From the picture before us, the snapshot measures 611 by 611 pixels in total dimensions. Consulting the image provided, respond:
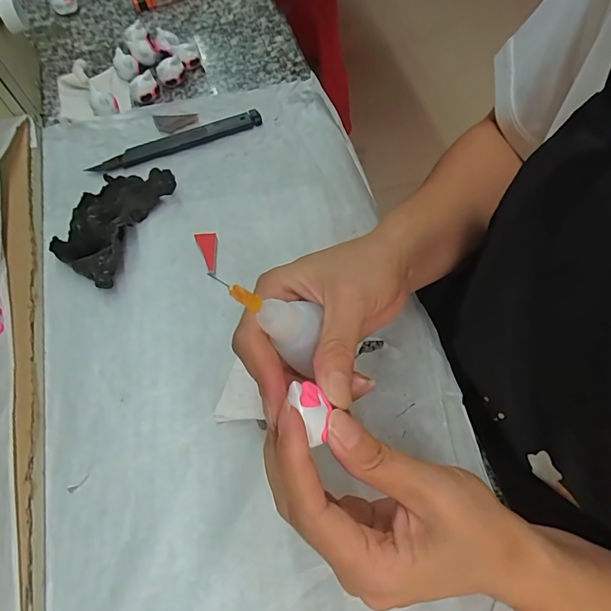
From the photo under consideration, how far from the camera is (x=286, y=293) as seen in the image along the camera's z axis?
0.684ft

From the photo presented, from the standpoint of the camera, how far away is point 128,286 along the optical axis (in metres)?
0.315

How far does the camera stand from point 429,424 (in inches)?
10.58

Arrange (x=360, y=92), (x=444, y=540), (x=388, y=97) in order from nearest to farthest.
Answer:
(x=444, y=540) < (x=360, y=92) < (x=388, y=97)

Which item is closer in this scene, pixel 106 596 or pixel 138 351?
pixel 106 596

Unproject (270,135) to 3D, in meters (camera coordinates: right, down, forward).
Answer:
(-0.030, -0.147, 0.381)

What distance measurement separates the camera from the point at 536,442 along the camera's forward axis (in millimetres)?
248

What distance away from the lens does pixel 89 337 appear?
29.9 centimetres

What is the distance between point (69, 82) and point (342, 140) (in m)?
0.260

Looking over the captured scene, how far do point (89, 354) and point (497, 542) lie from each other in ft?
0.851

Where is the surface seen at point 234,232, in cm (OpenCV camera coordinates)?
(-5.5, -5.6, 33.5)

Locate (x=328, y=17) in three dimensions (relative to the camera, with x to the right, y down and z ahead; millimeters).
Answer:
(58, -726, 1108)

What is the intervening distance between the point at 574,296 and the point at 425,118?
5.952 ft

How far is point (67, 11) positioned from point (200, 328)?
1.332 feet

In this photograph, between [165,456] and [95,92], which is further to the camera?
[95,92]

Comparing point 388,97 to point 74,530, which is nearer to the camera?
point 74,530

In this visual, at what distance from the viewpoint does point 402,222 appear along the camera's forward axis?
0.830ft

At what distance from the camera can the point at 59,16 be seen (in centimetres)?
46.7

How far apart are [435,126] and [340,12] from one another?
0.846m

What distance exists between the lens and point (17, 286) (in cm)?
30.3

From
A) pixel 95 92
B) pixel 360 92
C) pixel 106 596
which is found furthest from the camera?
pixel 360 92

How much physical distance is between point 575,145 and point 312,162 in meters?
0.202

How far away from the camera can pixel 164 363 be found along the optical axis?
293 mm
